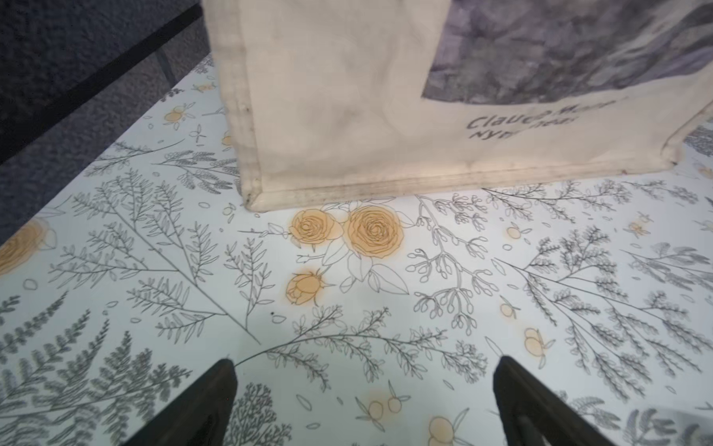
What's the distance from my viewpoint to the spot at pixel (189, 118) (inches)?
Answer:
8.7 in.
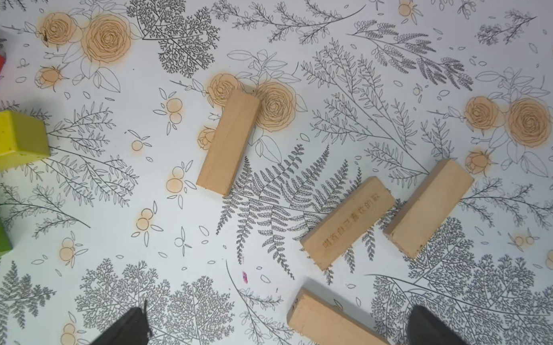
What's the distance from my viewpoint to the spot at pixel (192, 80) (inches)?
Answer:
8.8 in.
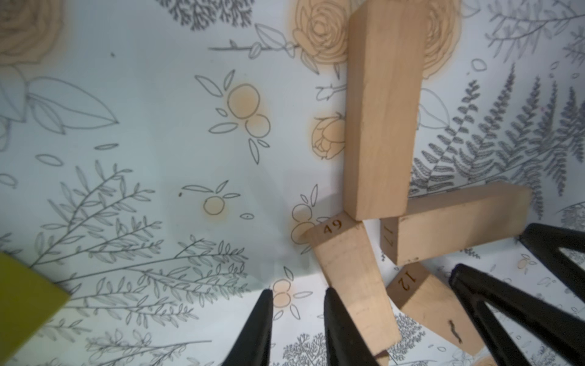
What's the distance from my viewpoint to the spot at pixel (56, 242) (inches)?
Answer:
3.1 in.
